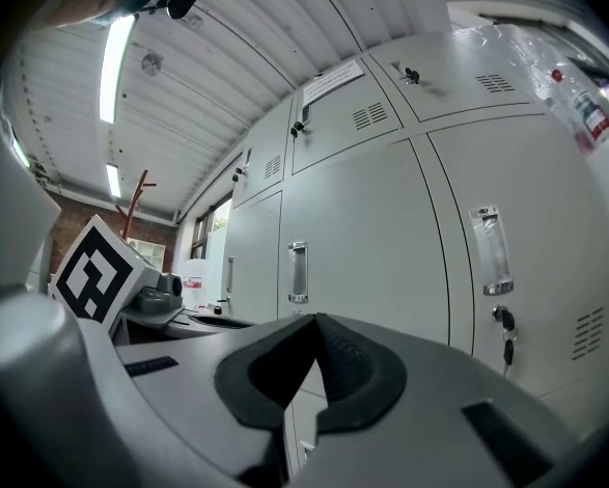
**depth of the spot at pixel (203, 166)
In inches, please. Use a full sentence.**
The estimated depth of the spot at pixel (203, 166) from the camera is 87.9 inches.

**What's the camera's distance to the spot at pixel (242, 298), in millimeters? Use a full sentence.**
Along the camera's viewing axis, the spot at pixel (242, 298) is 400 millimeters out.

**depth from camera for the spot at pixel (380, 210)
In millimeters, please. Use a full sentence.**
The camera is separated from the spot at pixel (380, 210) by 215 millimeters.

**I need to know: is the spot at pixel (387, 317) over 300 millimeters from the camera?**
no

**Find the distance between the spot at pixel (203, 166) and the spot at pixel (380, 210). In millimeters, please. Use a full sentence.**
The distance from the spot at pixel (203, 166) to the spot at pixel (380, 210) is 2982 millimeters.

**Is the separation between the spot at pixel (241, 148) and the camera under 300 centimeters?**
yes

